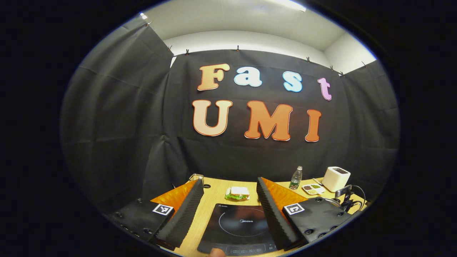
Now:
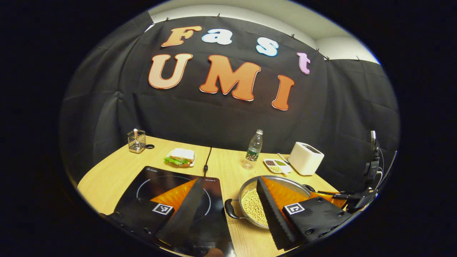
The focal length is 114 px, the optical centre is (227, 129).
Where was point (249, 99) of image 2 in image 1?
[286, 139]
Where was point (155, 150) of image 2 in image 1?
[212, 188]
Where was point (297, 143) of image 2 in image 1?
[328, 168]
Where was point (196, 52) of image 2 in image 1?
[234, 98]
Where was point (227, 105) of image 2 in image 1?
[269, 146]
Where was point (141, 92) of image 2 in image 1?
[187, 136]
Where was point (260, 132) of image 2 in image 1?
[300, 168]
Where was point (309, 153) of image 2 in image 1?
[338, 175]
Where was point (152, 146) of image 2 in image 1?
[209, 185]
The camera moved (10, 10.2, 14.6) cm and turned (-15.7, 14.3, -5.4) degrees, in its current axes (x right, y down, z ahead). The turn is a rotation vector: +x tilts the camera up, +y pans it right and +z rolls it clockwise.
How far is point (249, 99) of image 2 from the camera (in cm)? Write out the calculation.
Match in image 1: (286, 139)
Lens distortion: too large to triangulate
Estimated depth ≈ 71.6 cm
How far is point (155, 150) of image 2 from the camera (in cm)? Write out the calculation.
Match in image 1: (212, 188)
Lens distortion: too large to triangulate
Estimated depth ≈ 52.0 cm
